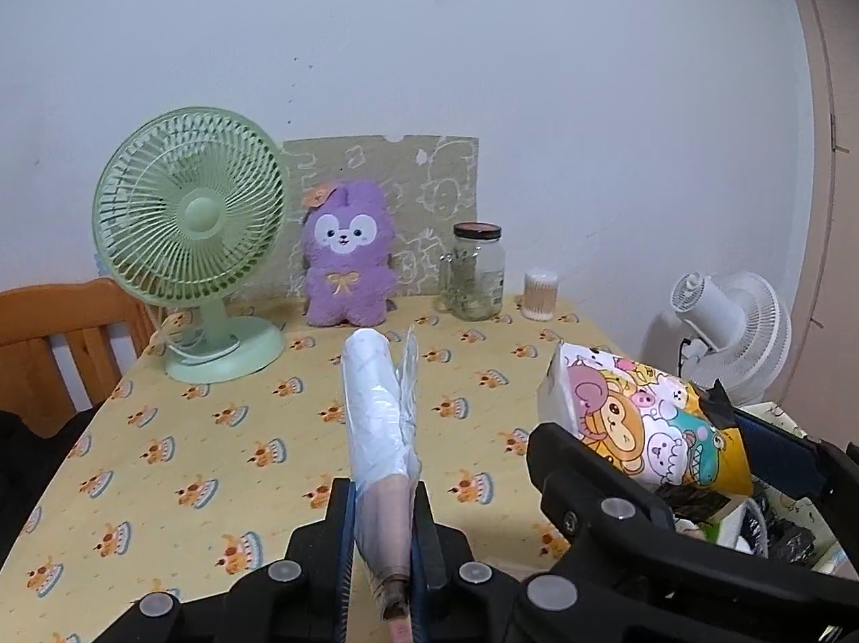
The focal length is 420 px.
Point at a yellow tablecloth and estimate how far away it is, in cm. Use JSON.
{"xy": [207, 452], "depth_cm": 38.1}
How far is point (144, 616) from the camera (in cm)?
6.1
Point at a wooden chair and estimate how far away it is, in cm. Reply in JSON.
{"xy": [24, 344], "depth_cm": 64.9}
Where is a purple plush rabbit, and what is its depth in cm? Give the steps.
Position in the image: (346, 263)
Edge pixels: (305, 256), (391, 252)
Size in the image = sqrt((391 - 305)^2 + (256 - 252)^2) = 86 px
Real size: about 12.8 cm
Distance = focal length * real size / size in the image = 420 * 12.8 / 86 = 62.5 cm
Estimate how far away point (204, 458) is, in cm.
37.3
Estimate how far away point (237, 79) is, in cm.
50.2
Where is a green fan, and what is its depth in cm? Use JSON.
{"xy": [190, 236], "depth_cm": 36.4}
